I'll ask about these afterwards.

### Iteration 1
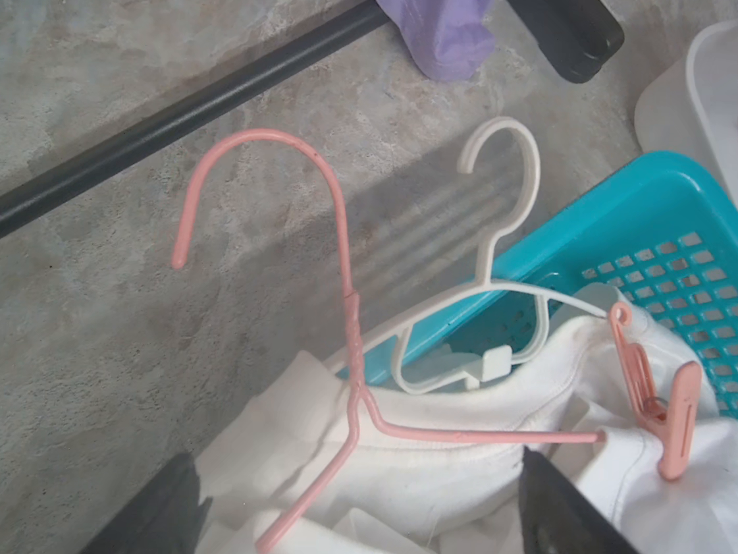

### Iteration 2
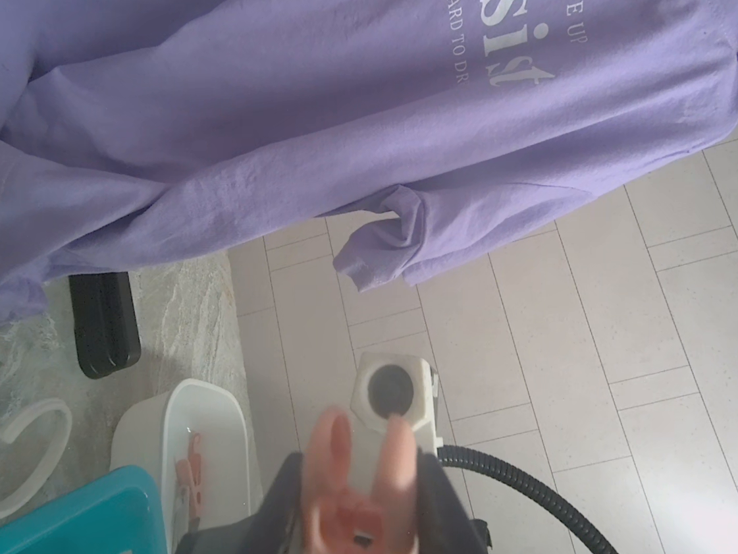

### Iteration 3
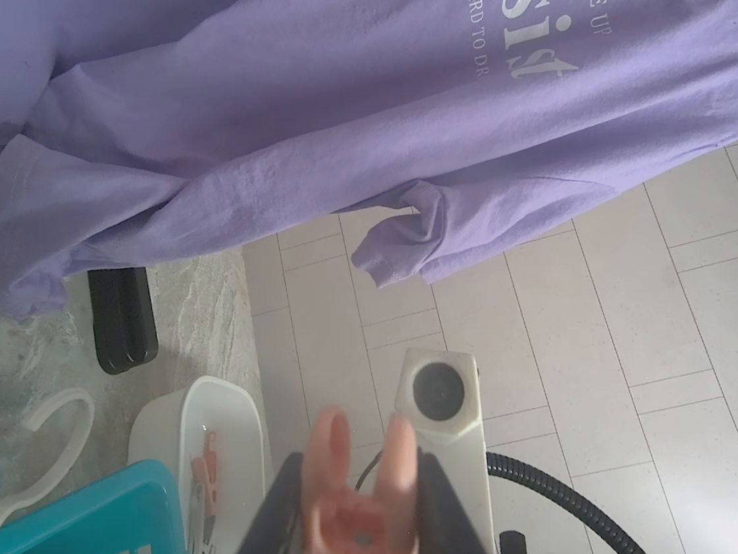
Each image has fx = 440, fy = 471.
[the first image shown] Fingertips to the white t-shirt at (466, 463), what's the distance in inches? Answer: 4.2 in
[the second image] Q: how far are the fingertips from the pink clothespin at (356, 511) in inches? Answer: 0.6 in
